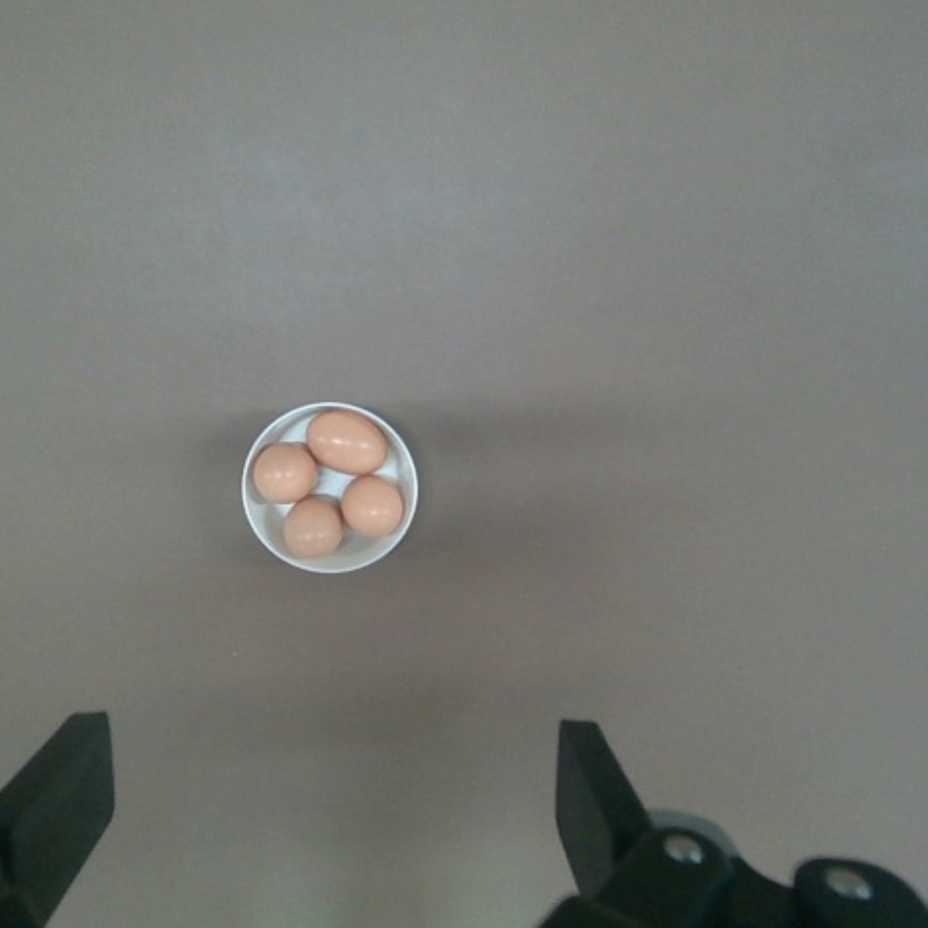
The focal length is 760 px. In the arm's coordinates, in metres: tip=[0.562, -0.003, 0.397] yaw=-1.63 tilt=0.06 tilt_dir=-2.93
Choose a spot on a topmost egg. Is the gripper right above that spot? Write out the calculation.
Topmost egg: pixel (344, 438)
Where the gripper would land: (361, 456)
Offset right in the image ≈ -0.011 m
Offset up in the image ≈ 0.013 m
Image right, in the arm's axes = (cos(yaw), sin(yaw)) = (cos(-1.63), sin(-1.63)) = (-0.059, -0.998)
Image up, in the arm's axes = (-sin(yaw), cos(yaw)) = (0.998, -0.059)
Move = offset right × image right + offset up × image up = -0.011 × (-0.059, -0.998) + 0.013 × (0.998, -0.059) = (0.014, 0.010) m
New position = tip + move = (0.562, -0.003) + (0.014, 0.010) = (0.576, 0.007) m
Distance to move = √(0.014² + 0.010²) = 0.017 m
Lined up (within 0.02 m)? 0.017 < 0.02, so yes
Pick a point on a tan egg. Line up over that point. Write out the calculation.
Tan egg: pixel (371, 501)
Where the gripper would land: (361, 456)
Offset right in the image ≈ 0.007 m
Offset up in the image ≈ -0.030 m
Image right, in the arm's axes = (cos(yaw), sin(yaw)) = (cos(-1.63), sin(-1.63)) = (-0.059, -0.998)
Image up, in the arm's axes = (-sin(yaw), cos(yaw)) = (0.998, -0.059)
Move = offset right × image right + offset up × image up = 0.007 × (-0.059, -0.998) + (-0.030) × (0.998, -0.059) = (-0.030, -0.005) m
New position = tip + move = (0.562, -0.003) + (-0.030, -0.005) = (0.532, -0.008) m
Distance to move = √((-0.030)² + (-0.005)²) = 0.030 m
Lined up before the move (within 0.02 m)? 0.030 ≥ 0.02, so no
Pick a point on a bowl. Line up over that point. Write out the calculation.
Bowl: pixel (265, 516)
Where the gripper would land: (361, 456)
Offset right in the image ≈ -0.068 m
Offset up in the image ≈ -0.043 m
Image right, in the arm's axes = (cos(yaw), sin(yaw)) = (cos(-1.63), sin(-1.63)) = (-0.059, -0.998)
Image up, in the arm's axes = (-sin(yaw), cos(yaw)) = (0.998, -0.059)
Move = offset right × image right + offset up × image up = -0.068 × (-0.059, -0.998) + (-0.043) × (0.998, -0.059) = (-0.039, 0.070) m
New position = tip + move = (0.562, -0.003) + (-0.039, 0.070) = (0.523, 0.067) m
Distance to move = √((-0.039)² + 0.070²) = 0.080 m
Lined up before the move (within 0.02 m)? 0.080 ≥ 0.02, so no
